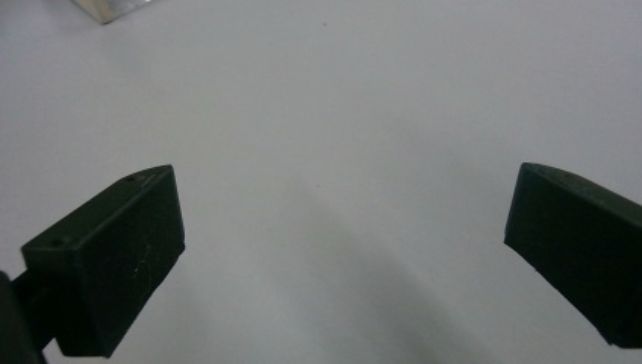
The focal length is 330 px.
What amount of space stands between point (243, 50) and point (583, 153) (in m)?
0.227

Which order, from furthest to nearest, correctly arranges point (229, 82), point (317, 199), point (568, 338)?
point (229, 82) → point (317, 199) → point (568, 338)

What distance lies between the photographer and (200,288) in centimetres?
14.9

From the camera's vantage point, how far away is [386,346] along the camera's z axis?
13.1 cm

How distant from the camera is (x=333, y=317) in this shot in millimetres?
138

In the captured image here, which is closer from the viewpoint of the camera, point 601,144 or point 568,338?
point 568,338

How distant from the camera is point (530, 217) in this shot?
82 millimetres

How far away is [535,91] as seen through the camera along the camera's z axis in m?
0.200

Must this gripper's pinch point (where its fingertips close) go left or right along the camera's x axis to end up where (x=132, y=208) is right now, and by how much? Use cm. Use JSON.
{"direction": "left", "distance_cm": 4.8}

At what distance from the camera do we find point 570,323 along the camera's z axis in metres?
0.129

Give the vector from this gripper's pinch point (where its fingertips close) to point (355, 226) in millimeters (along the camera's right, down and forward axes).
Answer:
(8, 15, 48)

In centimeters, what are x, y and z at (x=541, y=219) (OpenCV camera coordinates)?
(5.3, 0.9, 7.9)

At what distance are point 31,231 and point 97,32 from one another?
19.2 centimetres

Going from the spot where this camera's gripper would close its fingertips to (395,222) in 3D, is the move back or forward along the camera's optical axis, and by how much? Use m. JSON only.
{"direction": "forward", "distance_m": 0.048}

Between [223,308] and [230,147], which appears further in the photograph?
[230,147]

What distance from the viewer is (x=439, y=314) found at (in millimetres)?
135

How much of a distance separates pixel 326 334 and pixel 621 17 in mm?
294

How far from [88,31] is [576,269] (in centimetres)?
36.5

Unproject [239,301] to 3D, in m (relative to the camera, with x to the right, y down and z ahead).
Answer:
(-0.036, 0.053, 0.145)

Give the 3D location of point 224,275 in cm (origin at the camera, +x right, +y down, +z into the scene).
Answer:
(-4.4, 4.3, 15.2)

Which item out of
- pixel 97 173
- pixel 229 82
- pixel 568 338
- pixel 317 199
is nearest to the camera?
pixel 568 338

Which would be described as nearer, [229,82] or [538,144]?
[538,144]

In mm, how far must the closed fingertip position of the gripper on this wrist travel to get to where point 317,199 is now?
59

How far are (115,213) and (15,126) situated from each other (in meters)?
0.233

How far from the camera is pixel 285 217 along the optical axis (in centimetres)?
16.6

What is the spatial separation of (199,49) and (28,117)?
0.413 ft

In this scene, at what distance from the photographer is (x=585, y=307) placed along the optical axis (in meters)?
0.070
